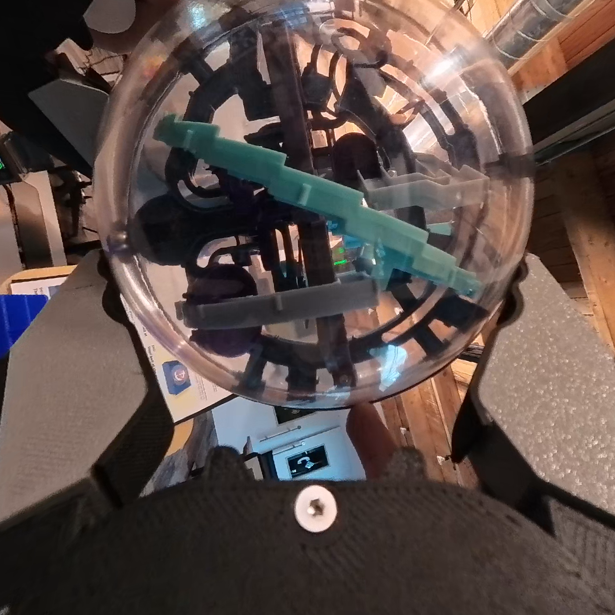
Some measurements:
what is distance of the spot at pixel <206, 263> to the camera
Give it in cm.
10.1 cm.
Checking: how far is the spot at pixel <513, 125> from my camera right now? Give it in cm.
9.7 cm.
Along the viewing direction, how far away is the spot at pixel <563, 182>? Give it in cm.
208.0 cm.
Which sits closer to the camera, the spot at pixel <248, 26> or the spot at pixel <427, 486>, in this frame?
The spot at pixel <427, 486>.
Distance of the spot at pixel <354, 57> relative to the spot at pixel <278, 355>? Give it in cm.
8.9 cm.
